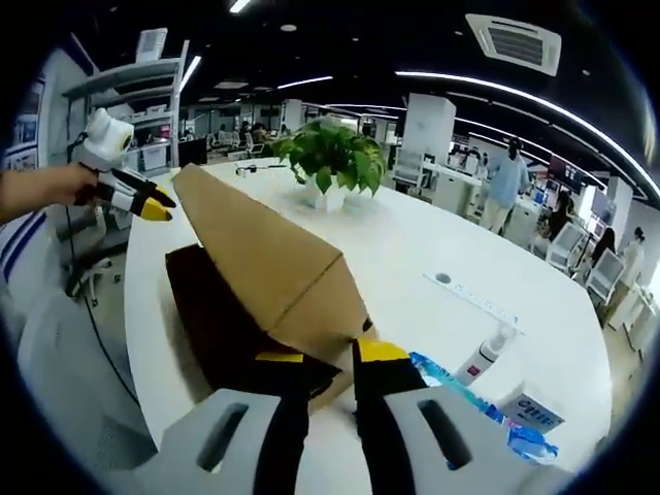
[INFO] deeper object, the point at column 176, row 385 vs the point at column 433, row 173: the point at column 433, row 173
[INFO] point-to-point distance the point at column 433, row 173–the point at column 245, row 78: 5.4 metres
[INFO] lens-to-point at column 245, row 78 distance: 4.3 metres
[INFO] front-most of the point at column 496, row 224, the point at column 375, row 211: the point at column 375, row 211
